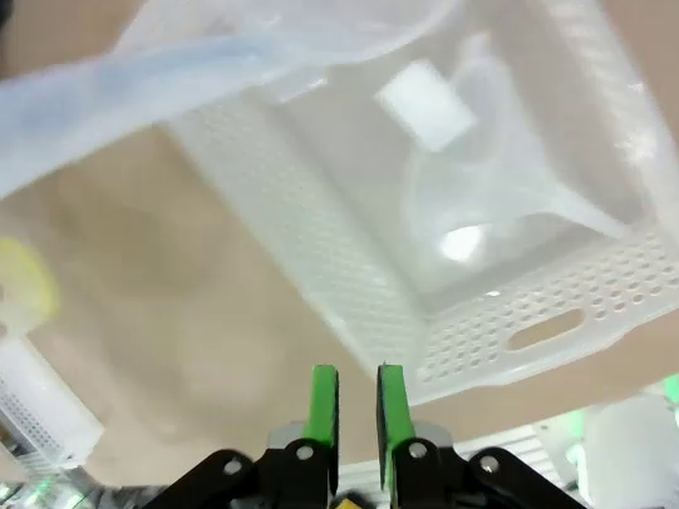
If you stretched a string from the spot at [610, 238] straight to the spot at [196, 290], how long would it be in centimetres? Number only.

34.6

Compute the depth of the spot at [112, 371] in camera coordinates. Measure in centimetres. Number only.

53.8

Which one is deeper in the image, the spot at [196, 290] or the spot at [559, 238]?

spot at [196, 290]

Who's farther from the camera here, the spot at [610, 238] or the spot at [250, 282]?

spot at [250, 282]

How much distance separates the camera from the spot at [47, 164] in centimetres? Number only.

11.4

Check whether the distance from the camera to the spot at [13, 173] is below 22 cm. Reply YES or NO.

YES

